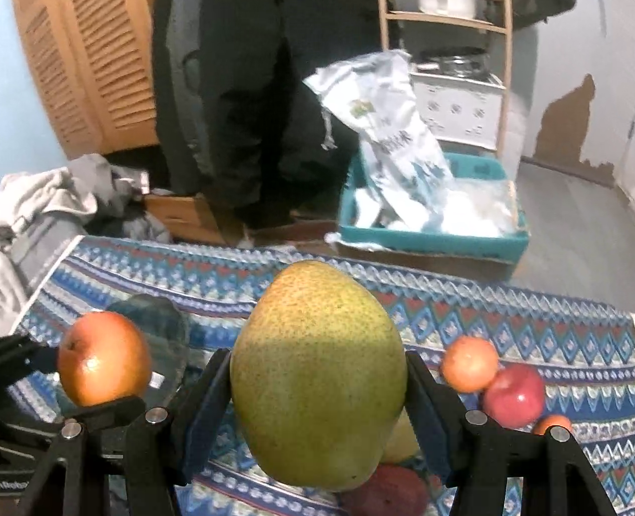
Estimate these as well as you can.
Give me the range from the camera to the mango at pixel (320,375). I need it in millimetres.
approx. 78 mm
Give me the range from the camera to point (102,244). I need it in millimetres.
approx. 550 mm
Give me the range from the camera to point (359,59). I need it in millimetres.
approx. 471 mm
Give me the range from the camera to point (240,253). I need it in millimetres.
approx. 471 mm
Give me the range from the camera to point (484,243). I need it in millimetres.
approx. 472 mm
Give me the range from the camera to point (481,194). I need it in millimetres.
approx. 487 mm
